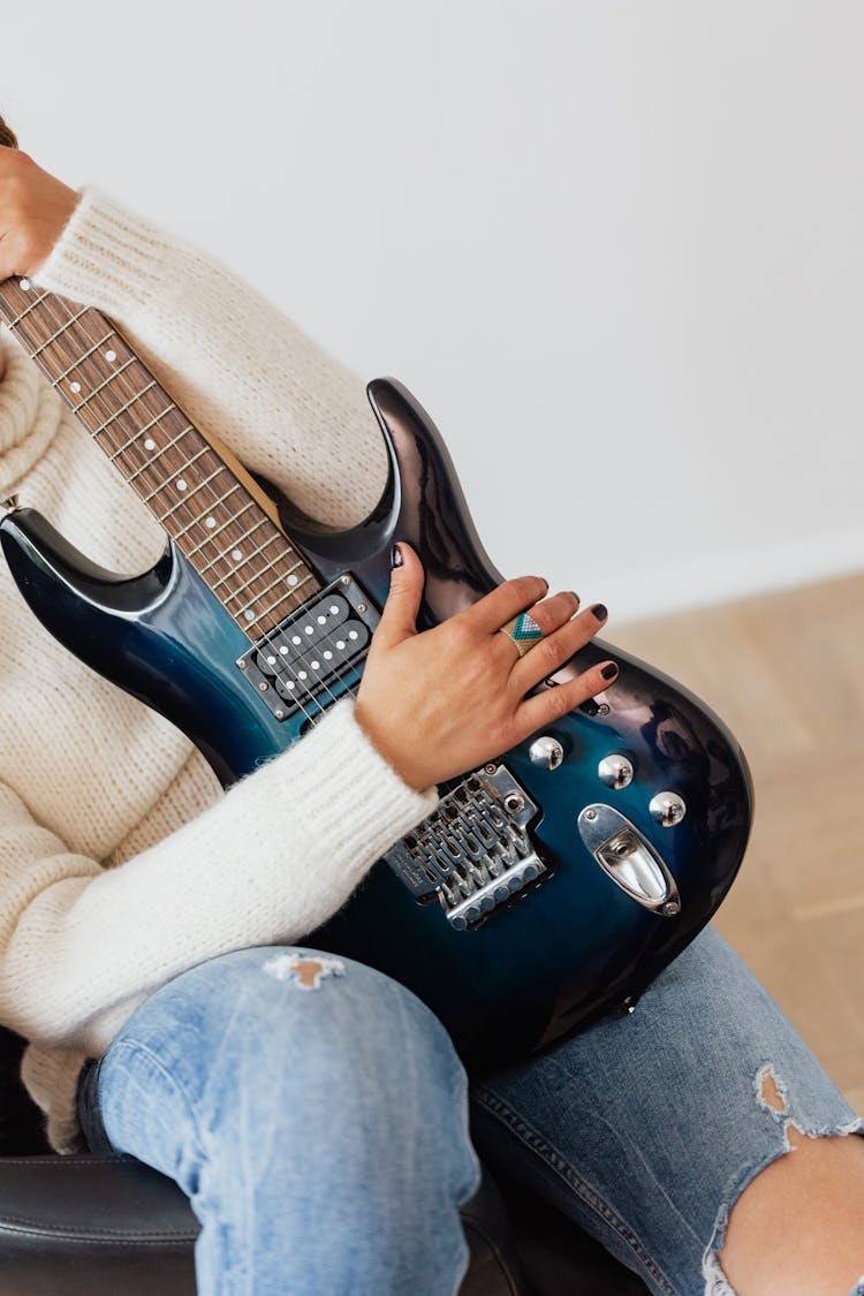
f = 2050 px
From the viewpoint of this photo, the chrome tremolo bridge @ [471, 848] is 121.9 cm away.
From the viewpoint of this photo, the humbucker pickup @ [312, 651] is 123.1 cm away.
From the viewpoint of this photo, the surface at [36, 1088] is 123.5 cm away.
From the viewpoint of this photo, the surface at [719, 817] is 118.2 cm away.
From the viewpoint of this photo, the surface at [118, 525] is 134.0 cm away.
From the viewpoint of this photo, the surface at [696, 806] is 118.1 cm away.
